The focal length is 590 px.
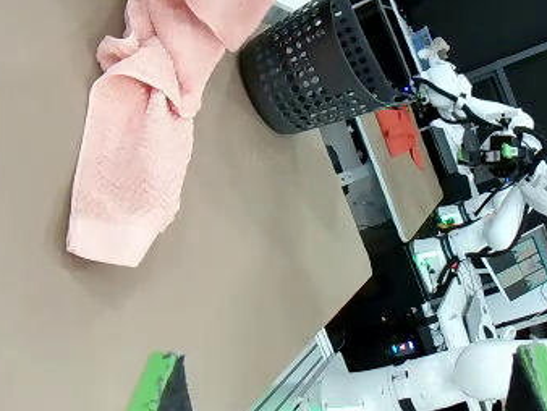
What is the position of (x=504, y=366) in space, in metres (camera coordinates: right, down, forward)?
(0.411, 0.295, 0.978)

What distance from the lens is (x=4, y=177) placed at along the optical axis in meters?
0.488

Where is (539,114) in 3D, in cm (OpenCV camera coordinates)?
(219.0, -76.5, 447.5)

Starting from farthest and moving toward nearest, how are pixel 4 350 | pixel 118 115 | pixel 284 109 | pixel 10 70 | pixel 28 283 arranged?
pixel 284 109 → pixel 118 115 → pixel 10 70 → pixel 28 283 → pixel 4 350

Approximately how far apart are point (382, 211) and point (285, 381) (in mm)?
1390

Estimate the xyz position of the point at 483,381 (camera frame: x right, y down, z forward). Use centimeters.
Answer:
(37.3, 32.1, 98.3)

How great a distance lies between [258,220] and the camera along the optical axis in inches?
35.02

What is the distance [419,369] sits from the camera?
108.2 centimetres

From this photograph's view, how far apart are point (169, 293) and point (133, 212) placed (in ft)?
0.354

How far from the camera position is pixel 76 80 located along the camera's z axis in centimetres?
61.8

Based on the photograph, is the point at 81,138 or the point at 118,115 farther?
the point at 118,115

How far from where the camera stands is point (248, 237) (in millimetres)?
848

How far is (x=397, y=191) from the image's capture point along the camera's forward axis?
2.175m

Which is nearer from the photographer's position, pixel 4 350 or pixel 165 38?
pixel 4 350

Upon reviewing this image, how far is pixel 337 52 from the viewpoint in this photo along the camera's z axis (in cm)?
92.0

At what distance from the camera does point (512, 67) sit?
176.55 inches

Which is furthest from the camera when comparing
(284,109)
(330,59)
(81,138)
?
(284,109)

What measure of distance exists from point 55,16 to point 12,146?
7.41 inches

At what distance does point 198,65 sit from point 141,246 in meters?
0.288

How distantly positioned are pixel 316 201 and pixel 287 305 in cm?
30.3

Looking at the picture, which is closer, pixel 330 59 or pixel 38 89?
pixel 38 89

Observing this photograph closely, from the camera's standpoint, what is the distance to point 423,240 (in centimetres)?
236.7

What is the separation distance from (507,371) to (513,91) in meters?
4.075
